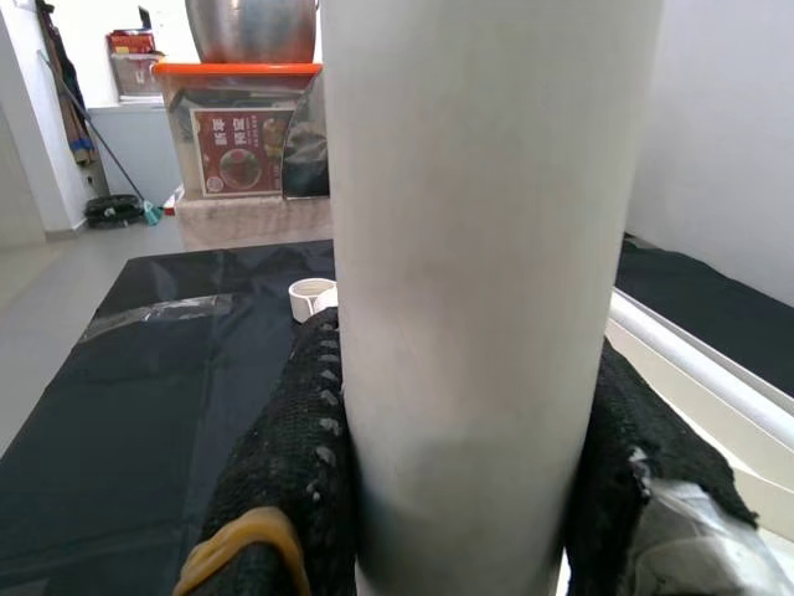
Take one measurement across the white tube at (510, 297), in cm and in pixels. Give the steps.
Physical span ≈ 3.1 cm
Endpoints: (340, 297), (608, 297)
Span in pixels = 608 - 340 = 268 px
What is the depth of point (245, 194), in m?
1.047
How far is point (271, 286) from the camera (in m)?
0.616
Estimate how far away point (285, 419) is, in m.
0.060
